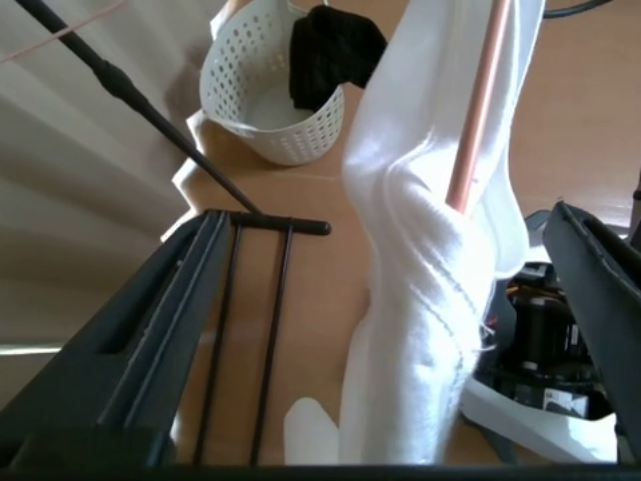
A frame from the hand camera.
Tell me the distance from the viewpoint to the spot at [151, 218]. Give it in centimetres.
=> 123.0 cm.
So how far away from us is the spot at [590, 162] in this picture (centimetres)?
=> 121.6 cm.
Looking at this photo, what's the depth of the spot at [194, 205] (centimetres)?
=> 140.9 cm.
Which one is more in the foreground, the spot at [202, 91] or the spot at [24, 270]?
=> The spot at [24, 270].
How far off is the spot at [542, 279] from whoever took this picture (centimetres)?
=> 103.6 cm.
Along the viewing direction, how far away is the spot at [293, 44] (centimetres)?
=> 111.1 cm.
